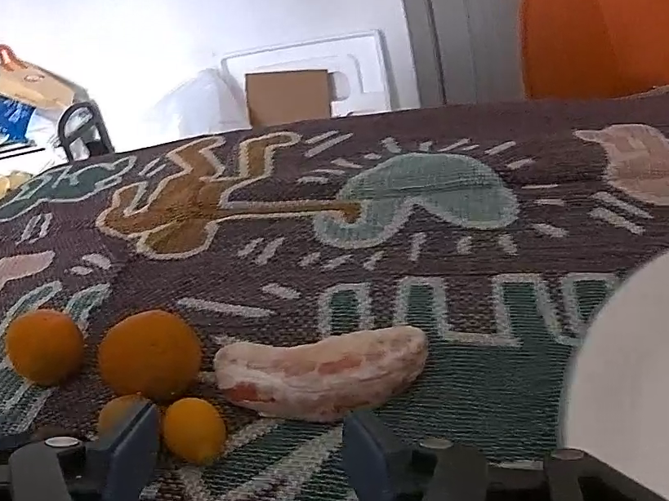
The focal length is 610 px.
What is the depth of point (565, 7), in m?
0.53
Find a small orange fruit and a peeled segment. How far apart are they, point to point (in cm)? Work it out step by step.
Small orange fruit: pixel (46, 343), depth ≈ 27.0 cm
Peeled segment: pixel (322, 380), depth ≈ 21.6 cm
Gap in the image plane ≈ 12.0 cm
Depth gap = 27.0 - 21.6 = 5.4 cm
Straight-line distance = √(gap in the image plane² + depth gap²) = √(12.0² + 5.4²) = 13.2 cm
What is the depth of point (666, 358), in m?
0.17
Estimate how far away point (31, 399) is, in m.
0.27
